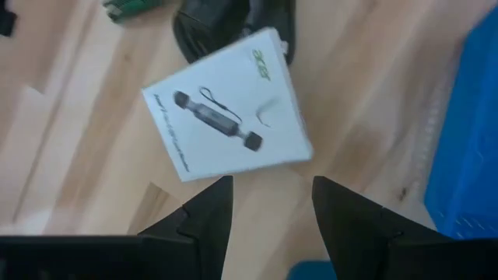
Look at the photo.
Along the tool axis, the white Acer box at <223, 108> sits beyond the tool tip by 7.5 centimetres.
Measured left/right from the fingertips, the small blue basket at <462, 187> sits 10.4 centimetres to the right.
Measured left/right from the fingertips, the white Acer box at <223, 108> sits 2.9 centimetres to the left.
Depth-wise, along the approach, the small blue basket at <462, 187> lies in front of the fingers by 2.2 centimetres.
